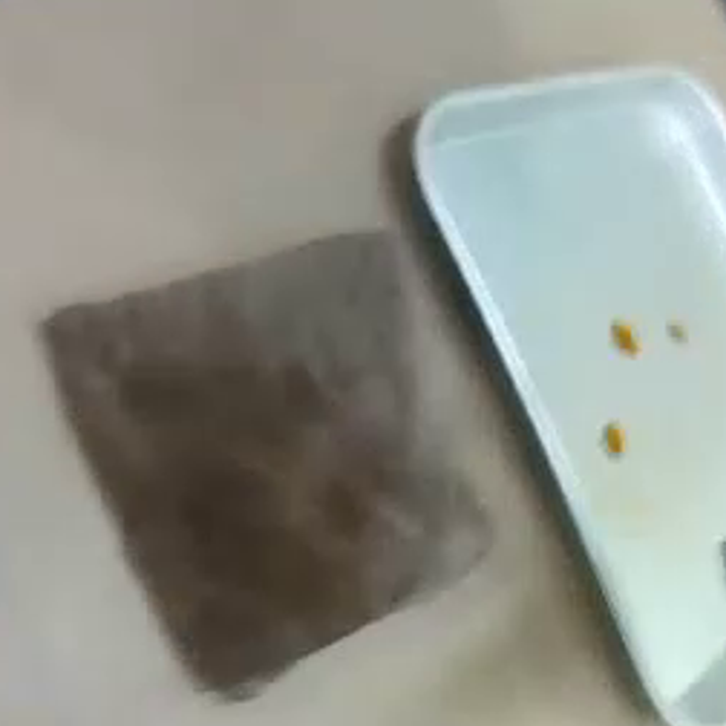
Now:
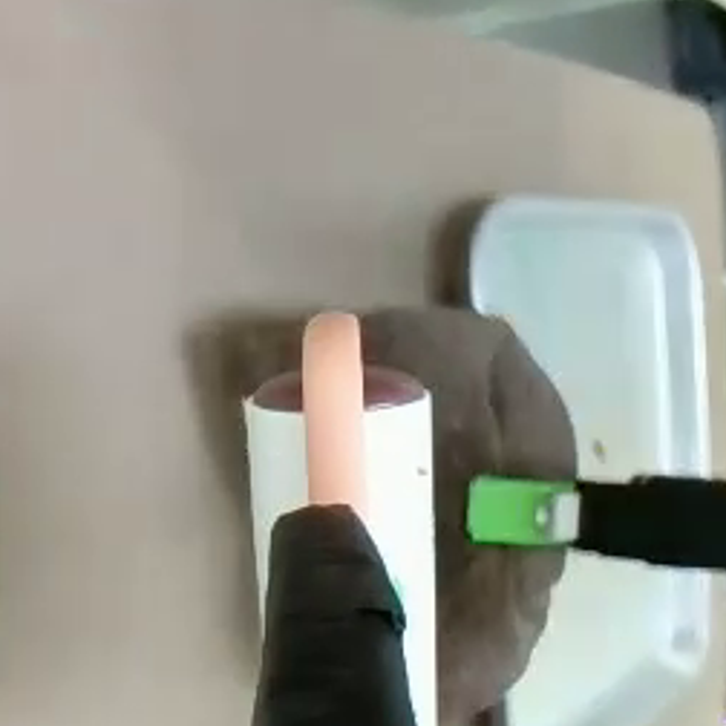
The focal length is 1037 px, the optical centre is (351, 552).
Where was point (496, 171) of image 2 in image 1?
[441, 77]
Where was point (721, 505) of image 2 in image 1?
moved
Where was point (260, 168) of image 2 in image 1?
[144, 144]
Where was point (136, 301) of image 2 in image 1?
[35, 300]
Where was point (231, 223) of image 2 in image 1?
[125, 202]
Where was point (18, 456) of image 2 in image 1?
out of view
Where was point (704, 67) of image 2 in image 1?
out of view
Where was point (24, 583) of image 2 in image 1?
out of view
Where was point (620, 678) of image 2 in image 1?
out of view
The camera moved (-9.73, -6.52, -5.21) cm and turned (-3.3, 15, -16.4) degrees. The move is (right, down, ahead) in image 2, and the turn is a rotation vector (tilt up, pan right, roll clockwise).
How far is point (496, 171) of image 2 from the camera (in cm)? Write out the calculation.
Match in image 1: (441, 77)
Lens distortion: too large to triangulate
Depth by eye: about 58.0 cm
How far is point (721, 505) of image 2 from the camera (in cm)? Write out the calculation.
Match in image 1: it moved, so can't triangulate
Depth by eye: about 31.8 cm
